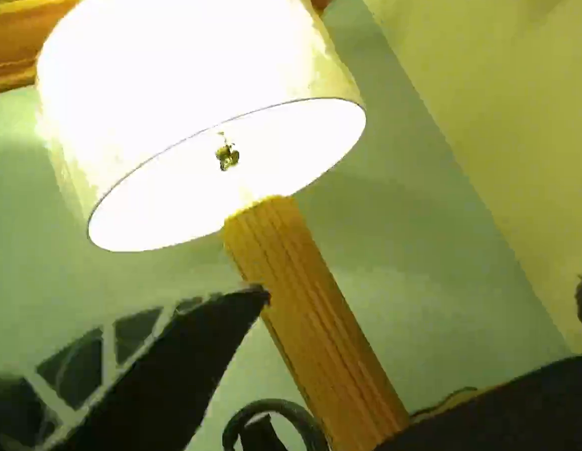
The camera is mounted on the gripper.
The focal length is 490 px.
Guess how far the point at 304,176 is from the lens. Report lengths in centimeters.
97.2 cm
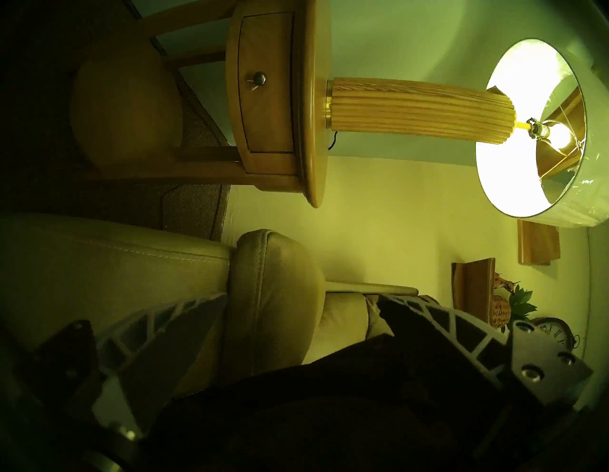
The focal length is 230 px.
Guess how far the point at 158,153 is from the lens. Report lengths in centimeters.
66.2 cm
